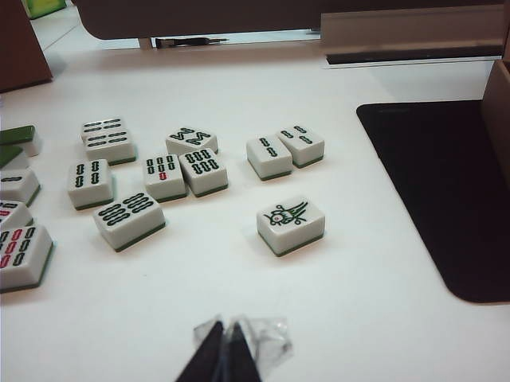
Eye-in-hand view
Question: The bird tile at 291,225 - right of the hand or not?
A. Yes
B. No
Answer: A. Yes

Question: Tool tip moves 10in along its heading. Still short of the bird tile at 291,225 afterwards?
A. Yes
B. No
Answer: B. No

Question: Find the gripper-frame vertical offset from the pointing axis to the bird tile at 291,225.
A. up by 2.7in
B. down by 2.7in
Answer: B. down by 2.7in

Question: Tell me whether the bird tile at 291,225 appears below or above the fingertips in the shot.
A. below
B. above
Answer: B. above

